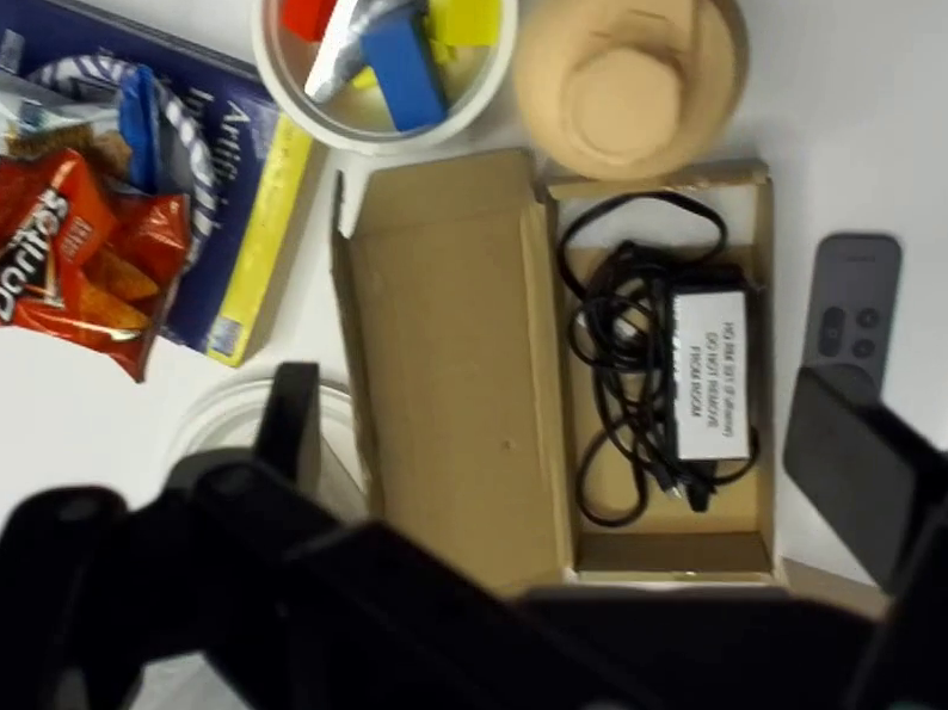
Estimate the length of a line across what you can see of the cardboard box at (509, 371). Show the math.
Actual size: about 25.4 cm
Endpoints: (351, 374), (768, 368)
Size in pixels = sqrt((768 - 351)^2 + (374 - 368)^2) = 417 px
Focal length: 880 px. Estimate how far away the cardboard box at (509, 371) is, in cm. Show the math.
Depth = focal length * actual size / size in pixels = 880 * 25.4 / 417 = 53.6 cm
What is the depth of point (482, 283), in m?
0.516
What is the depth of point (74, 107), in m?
0.502
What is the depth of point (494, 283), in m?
0.518
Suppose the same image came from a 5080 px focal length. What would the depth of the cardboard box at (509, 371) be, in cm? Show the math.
Depth = focal length * actual size / size in pixels = 5080 * 25.4 / 417 = 309.4 cm
